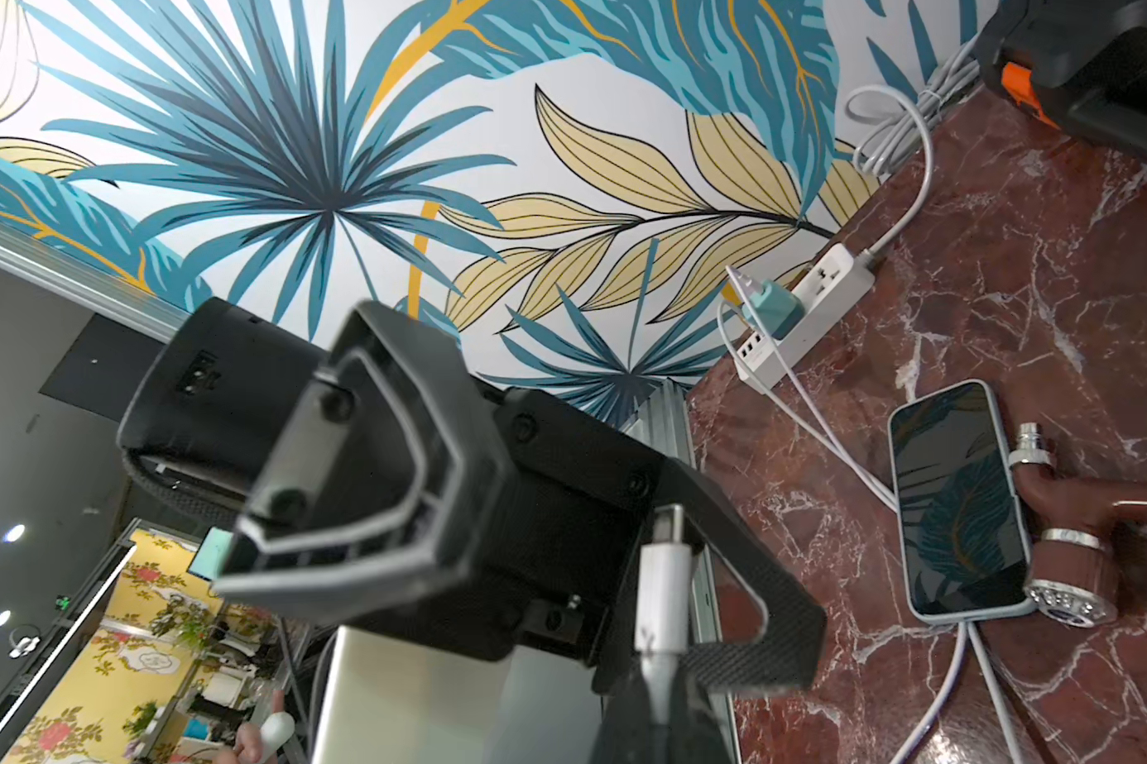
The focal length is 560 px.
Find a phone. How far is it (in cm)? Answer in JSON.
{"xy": [963, 532], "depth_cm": 34.8}
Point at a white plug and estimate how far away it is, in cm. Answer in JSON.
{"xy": [837, 284], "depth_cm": 53.4}
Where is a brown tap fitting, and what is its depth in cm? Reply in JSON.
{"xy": [1079, 508], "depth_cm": 29.3}
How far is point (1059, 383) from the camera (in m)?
0.35
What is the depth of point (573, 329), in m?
0.75
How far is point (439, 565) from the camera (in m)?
0.08
